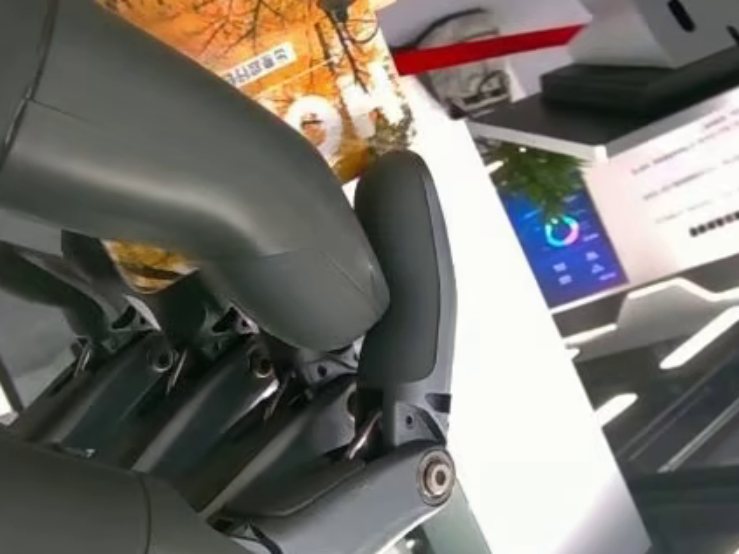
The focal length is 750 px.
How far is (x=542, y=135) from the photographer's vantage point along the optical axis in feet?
3.072

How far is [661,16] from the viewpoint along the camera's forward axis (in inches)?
35.83

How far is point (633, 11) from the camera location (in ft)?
3.021

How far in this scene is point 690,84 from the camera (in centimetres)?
88.4

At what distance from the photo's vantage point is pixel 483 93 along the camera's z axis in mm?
3887

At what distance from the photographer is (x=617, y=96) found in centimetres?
91.2
